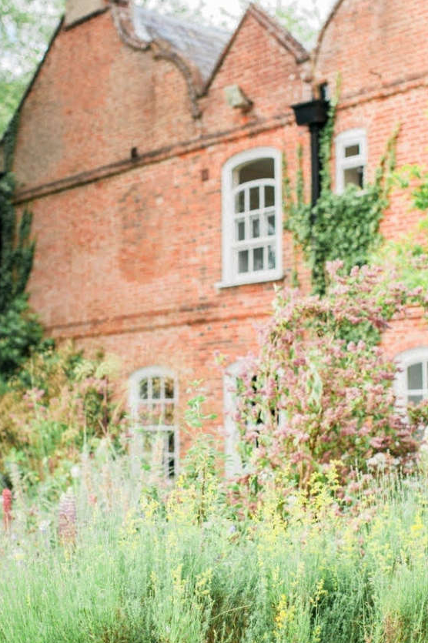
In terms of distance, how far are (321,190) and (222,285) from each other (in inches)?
92.3

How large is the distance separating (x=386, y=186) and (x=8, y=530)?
8.49 metres

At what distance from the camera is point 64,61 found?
19575 millimetres

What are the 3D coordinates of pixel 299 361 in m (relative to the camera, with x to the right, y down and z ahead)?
(0.69, 0.32, 8.06)

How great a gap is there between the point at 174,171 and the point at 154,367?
10.9 ft

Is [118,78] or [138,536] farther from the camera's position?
[118,78]

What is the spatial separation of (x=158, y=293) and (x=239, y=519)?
9509 millimetres

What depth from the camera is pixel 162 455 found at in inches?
319

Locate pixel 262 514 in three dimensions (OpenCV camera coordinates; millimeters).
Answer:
(322, 1274, 6612)

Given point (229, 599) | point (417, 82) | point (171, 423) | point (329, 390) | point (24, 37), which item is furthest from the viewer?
point (24, 37)

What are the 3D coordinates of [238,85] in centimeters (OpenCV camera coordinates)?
(38, -366, 1563)

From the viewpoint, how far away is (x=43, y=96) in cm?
2008

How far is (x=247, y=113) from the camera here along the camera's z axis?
1562cm

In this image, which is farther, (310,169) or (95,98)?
(95,98)

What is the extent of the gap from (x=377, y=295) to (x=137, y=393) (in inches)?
366

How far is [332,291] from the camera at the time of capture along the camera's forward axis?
27.4 ft

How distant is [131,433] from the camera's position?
372 inches

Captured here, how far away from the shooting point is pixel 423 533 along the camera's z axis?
532 cm

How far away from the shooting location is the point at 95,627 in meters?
4.63

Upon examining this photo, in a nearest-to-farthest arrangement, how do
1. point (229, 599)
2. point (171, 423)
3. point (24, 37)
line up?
1. point (229, 599)
2. point (171, 423)
3. point (24, 37)

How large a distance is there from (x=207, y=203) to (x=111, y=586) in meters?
12.0

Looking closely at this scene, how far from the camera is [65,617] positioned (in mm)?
4739

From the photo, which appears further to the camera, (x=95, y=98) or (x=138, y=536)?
(x=95, y=98)
